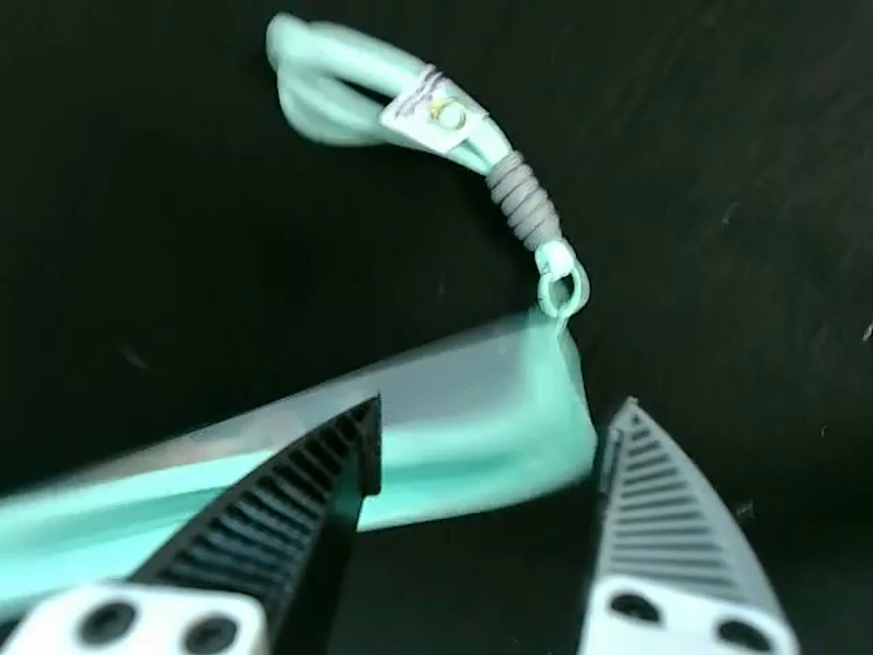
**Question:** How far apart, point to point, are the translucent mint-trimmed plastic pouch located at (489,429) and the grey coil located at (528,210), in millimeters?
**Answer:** 77 millimeters.

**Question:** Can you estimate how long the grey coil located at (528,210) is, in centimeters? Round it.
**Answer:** 3 centimeters.

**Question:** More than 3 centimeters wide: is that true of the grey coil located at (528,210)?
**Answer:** No.

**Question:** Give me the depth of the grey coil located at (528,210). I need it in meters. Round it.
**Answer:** 0.22 meters.

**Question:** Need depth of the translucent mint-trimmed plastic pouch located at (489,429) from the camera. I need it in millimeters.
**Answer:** 214 millimeters.

